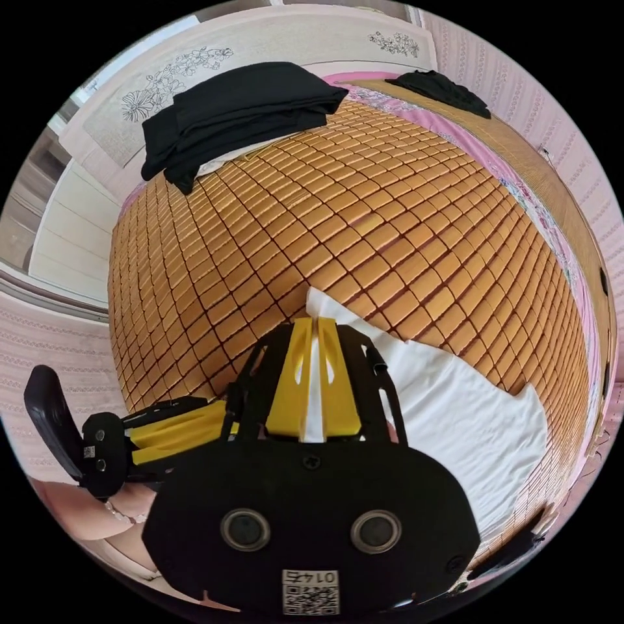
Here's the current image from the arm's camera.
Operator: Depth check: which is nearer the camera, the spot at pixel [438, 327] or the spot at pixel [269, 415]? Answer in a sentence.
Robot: The spot at pixel [269, 415] is nearer.
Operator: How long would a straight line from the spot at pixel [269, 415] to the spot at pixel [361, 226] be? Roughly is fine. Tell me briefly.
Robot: About 21 cm, straight-line.
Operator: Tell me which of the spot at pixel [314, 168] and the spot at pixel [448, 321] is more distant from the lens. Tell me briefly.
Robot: The spot at pixel [314, 168], I'd say.
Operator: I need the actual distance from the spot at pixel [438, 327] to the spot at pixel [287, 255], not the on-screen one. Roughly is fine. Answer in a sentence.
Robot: It's about 18 cm.
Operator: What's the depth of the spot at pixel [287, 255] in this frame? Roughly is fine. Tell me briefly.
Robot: 20 cm from the camera.
